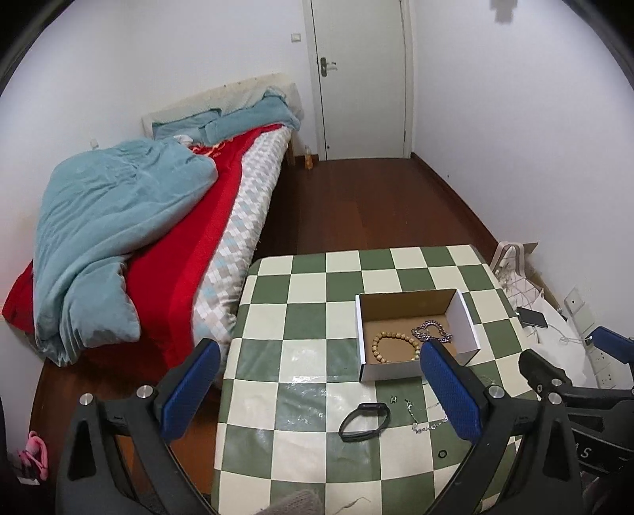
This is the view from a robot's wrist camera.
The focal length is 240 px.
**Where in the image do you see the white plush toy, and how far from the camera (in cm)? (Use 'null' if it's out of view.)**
null

